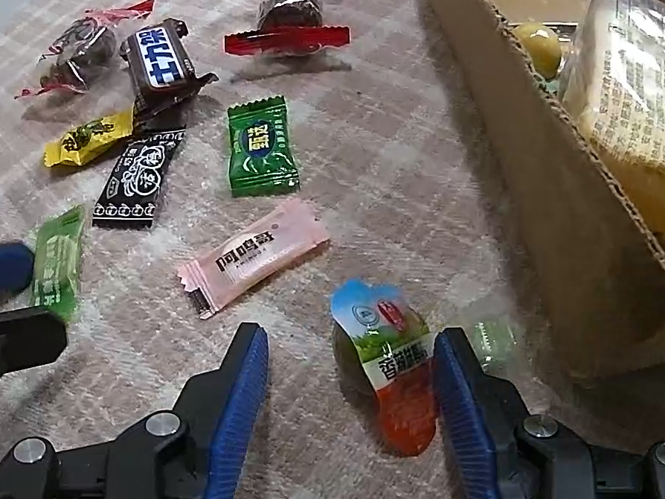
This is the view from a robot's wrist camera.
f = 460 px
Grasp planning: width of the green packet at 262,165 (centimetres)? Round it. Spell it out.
Two centimetres.
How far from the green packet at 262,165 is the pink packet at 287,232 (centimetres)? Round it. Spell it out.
Three centimetres.
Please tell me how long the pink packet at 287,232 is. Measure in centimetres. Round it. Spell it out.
Five centimetres.
